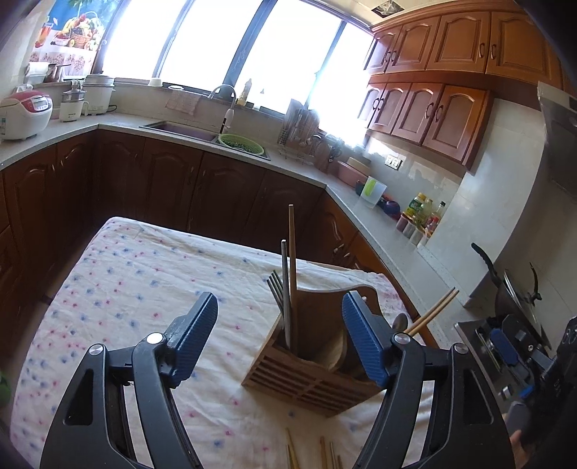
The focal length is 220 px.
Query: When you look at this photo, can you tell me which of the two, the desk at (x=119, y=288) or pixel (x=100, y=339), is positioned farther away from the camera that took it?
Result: That would be the desk at (x=119, y=288).
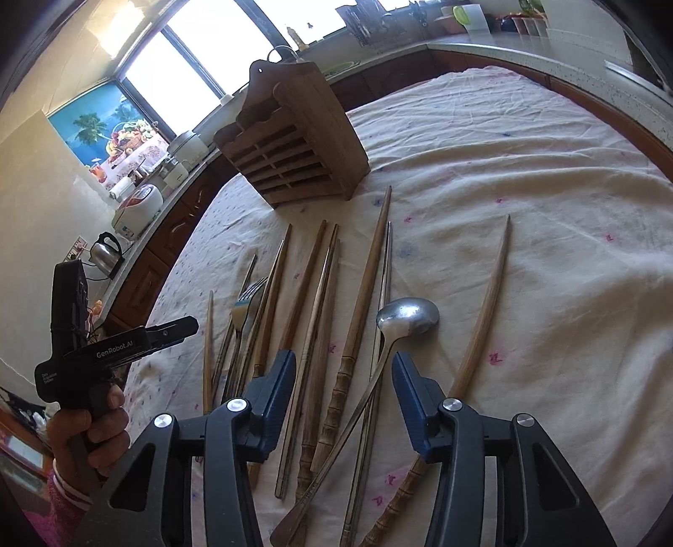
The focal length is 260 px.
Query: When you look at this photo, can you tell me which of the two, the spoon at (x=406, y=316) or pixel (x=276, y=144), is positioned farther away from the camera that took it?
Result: That would be pixel (x=276, y=144).
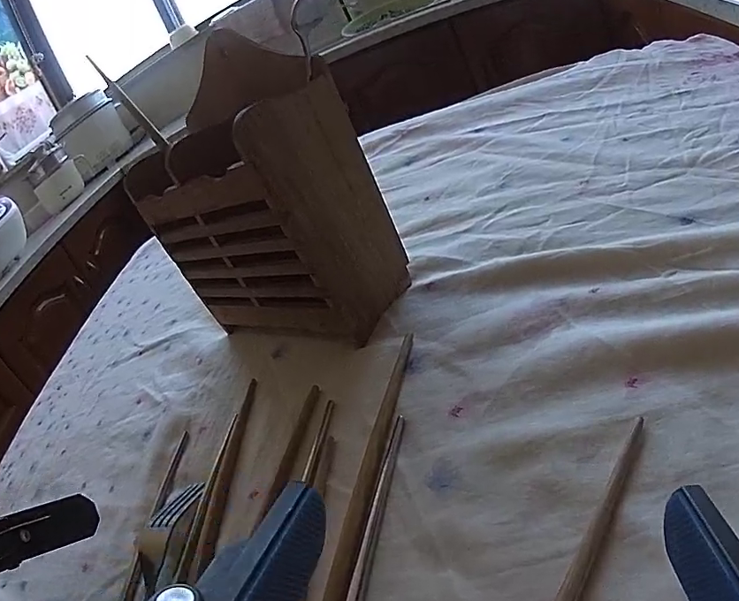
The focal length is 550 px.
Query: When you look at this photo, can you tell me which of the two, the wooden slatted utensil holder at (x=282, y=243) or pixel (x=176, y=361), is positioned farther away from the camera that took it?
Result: That would be pixel (x=176, y=361).
